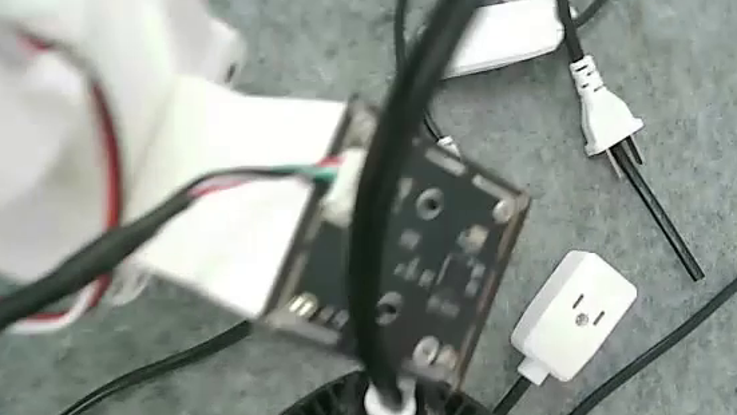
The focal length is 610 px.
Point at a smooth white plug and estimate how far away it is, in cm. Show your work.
Pixel: (585, 299)
Endpoints: (527, 376), (609, 266)
Size in pixels = √((609 − 527)² + (376 − 266)²) = 137 px
Actual size ≈ 5.7 cm
Depth = focal length × actual size ÷ size in pixels = 610 × 5.7 ÷ 137 = 25.4 cm
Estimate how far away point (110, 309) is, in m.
0.219
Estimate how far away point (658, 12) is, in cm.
29.3
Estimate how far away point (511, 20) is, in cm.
24.1
